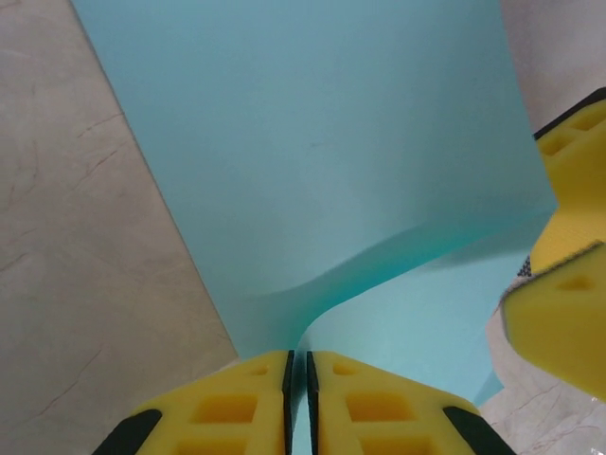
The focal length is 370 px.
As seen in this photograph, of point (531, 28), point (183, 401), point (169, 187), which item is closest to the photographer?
point (183, 401)

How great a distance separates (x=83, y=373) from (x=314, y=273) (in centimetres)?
6.1

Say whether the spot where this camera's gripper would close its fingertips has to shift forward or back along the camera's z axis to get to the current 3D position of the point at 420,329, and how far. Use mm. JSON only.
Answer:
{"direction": "forward", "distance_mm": 38}

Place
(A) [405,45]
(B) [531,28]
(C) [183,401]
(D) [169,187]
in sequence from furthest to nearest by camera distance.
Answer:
1. (B) [531,28]
2. (A) [405,45]
3. (D) [169,187]
4. (C) [183,401]

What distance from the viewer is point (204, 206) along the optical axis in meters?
0.091

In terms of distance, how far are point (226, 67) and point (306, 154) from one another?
29mm

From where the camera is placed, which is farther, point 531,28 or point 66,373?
point 531,28

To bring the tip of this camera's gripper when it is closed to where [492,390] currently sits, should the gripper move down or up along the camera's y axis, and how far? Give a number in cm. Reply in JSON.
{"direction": "down", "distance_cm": 3.6}

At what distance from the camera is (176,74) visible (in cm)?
8.4

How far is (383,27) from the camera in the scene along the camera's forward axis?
10.9 centimetres

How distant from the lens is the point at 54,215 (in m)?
0.077

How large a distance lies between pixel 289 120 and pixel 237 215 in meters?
0.028

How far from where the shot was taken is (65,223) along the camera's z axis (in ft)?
0.255

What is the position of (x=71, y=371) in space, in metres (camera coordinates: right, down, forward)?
(-0.050, 0.031, 0.081)

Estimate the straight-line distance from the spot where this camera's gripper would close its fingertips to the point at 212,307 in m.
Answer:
0.027

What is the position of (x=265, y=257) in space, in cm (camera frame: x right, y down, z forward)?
(-0.9, 0.8, 9.9)

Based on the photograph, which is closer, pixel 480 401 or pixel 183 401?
pixel 183 401

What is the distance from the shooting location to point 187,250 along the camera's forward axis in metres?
0.091

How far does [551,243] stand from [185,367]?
0.370 ft

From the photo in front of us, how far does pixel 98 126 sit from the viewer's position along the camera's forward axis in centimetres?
7.9

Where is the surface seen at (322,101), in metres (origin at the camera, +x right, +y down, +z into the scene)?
(0.007, -0.035, 0.101)

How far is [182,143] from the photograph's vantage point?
3.42 inches

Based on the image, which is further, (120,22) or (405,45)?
(405,45)

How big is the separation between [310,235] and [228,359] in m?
0.040

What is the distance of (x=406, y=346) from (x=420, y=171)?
0.061 m

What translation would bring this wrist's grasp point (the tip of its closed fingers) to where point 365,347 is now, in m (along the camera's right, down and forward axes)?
(0.021, 0.003, 0.028)

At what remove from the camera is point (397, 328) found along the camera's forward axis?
125 millimetres
